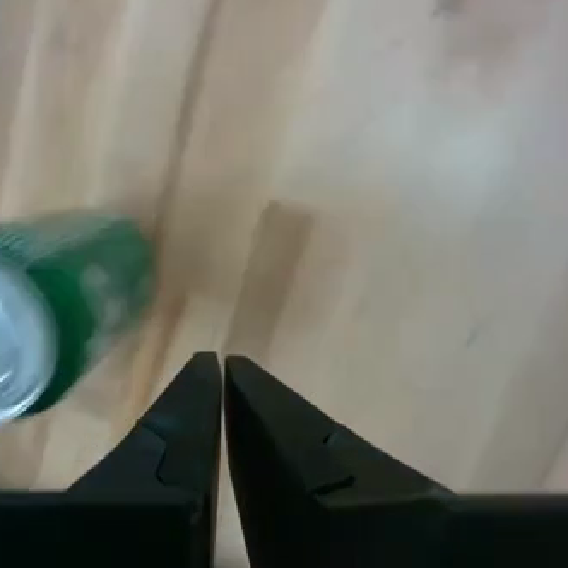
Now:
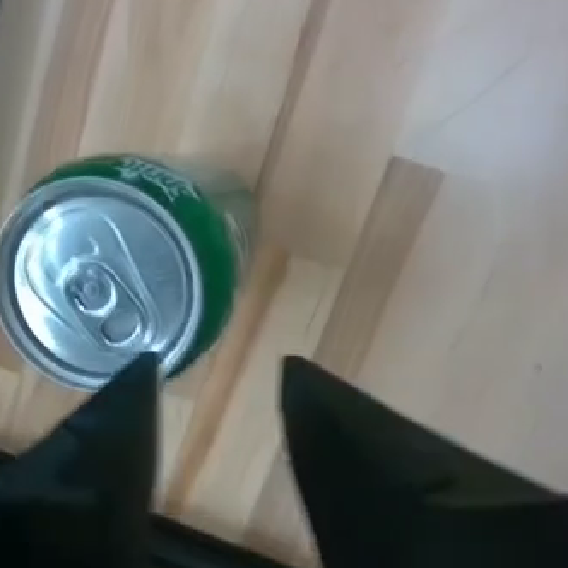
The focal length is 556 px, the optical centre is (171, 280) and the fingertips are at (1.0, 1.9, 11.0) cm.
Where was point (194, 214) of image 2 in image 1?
[43, 279]
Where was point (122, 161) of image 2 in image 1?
out of view
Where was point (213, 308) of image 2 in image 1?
[67, 357]
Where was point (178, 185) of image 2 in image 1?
[35, 254]
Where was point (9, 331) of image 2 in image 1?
out of view
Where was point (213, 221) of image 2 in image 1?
[65, 283]
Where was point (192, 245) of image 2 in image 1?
[44, 305]
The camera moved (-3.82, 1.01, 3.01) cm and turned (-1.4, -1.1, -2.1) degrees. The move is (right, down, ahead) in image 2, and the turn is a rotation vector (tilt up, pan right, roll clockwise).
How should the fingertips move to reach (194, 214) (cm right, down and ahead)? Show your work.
Match in image 1: (43, 279)
Lens distortion: small
With the camera's turn undone = (43, 279) rotated by (1.4, 1.1, 2.1) degrees = (55, 261)
Disparity in x = 55 - 194 = -139 px
Pixels from centre = 55 - 171 = -116 px
Depth = (focal length * move right - pixels from centre * move ahead) / disparity = (556 * (-3.82) - (-116) * 3.01) / (-139) = (-2123.92 - (-349.16)) / (-139) = -1774.76 / (-139) = 12.8 cm
Right of the camera = (x - centre x) * depth / focal length = (194 - 171) * 12.8 / 556 = 0.5 cm
Down from the camera = (y - centre y) * depth / focal length = (214 - 280) * 12.8 / 556 = -1.5 cm
Offset = (right, down, depth) - fingertips = (0.5, -1.5, 12.8) - (1.0, 1.9, 11.0) = (-0.5, -3.4, 1.8) cm
Would the fingertips close on that exact spot? no
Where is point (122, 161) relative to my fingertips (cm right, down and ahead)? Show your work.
Match in image 1: out of view, so can't triangulate
Estimated depth: about 13.4 cm
Right of the camera = (x - centre x) * depth / focal length = (122 - 171) * 13.4 / 556 = -1.2 cm
Down from the camera = (y - centre y) * depth / focal length = (161 - 280) * 13.4 / 556 = -2.9 cm
Offset = (right, down, depth) - fingertips = (-1.2, -2.9, 13.4) - (1.0, 1.9, 11.0) = (-2.2, -4.8, 2.4) cm
Would the fingertips close on that exact spot? no
